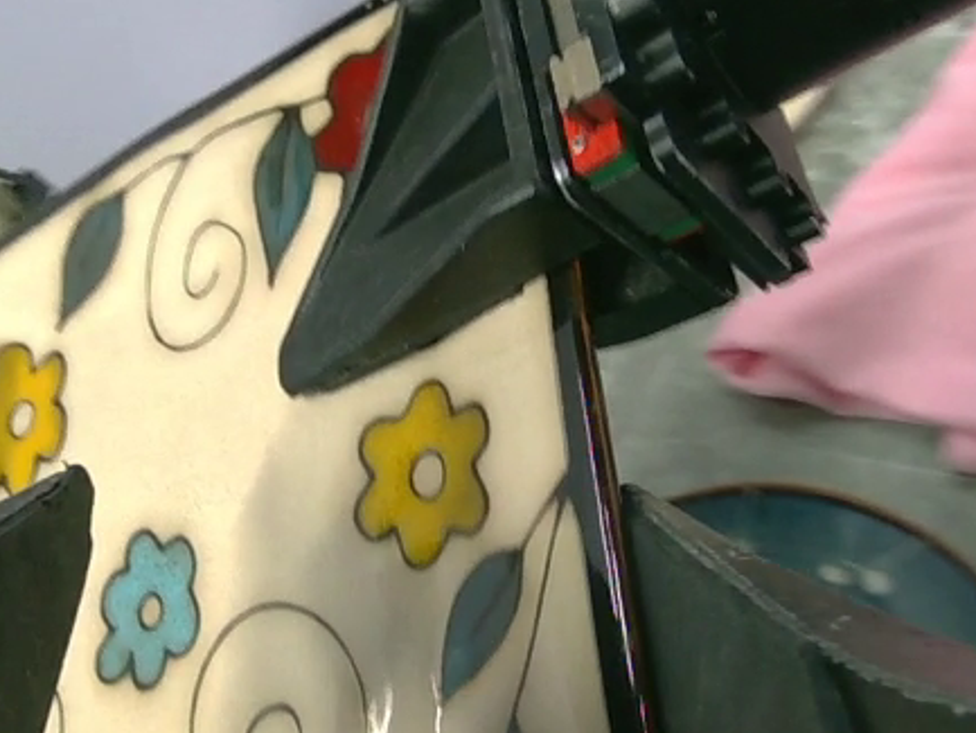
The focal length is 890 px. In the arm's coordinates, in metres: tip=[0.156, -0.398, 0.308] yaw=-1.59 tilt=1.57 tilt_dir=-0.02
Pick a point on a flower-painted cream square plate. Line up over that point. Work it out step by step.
Flower-painted cream square plate: pixel (330, 716)
Where the gripper would land: (415, 556)
Gap right in the image: about -0.027 m
Gap up in the image: about -0.021 m
Image right, in the arm's axes = (cos(yaw), sin(yaw)) = (cos(-1.59), sin(-1.59)) = (-0.019, -1.000)
Image up, in the arm's axes = (-sin(yaw), cos(yaw)) = (1.000, -0.019)
Move = gap right * image right + gap up * image up = -0.027 * (-0.019, -1.000) + (-0.021) * (1.000, -0.019) = (-0.020, 0.027) m
Target = tip + move = (0.156, -0.398) + (-0.020, 0.027) = (0.136, -0.371) m
Length of the move = sqrt((-0.020)^2 + 0.027^2) = 0.034 m
Lined up already (within 0.02 m)? 0.034 >= 0.02, so no
